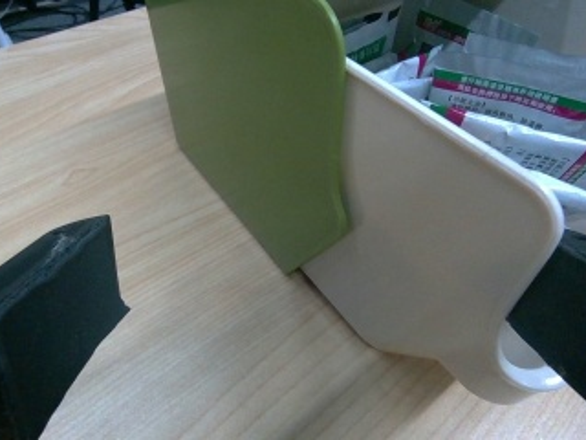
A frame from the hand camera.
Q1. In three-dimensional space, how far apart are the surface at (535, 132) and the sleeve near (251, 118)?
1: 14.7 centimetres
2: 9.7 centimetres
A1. 2

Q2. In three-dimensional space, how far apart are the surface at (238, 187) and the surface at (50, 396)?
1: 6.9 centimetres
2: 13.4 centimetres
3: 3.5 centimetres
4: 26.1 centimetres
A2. 2

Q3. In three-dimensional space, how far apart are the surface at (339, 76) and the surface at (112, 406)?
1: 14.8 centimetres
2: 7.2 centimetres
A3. 1

